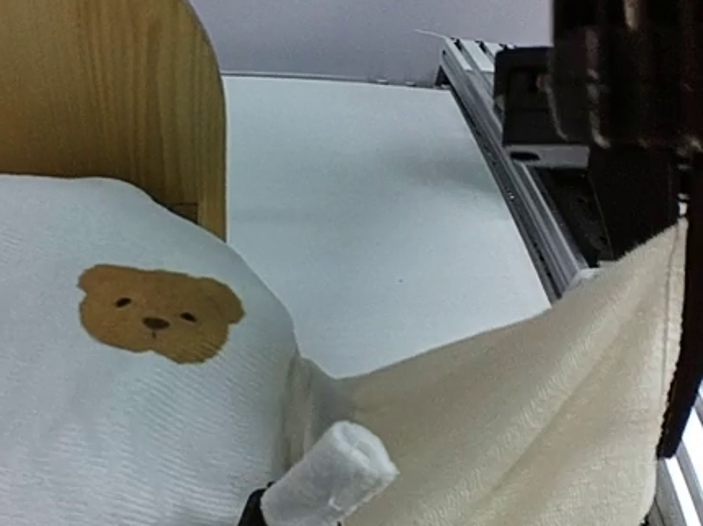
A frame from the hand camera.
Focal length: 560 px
Q: What's the camera's distance to point <203, 85>?
A: About 0.173 m
Q: How far away from the viewer does point <221, 415> sit?
A: About 0.107 m
Q: Which has the larger distance to the camera, point <424, 288> or point <576, 355>?
A: Point <424, 288>
Q: closest to cam between point <201, 276> and point <434, 62>?
A: Point <201, 276>
Q: What is the distance between the camera and point <414, 57>?
A: About 0.532 m
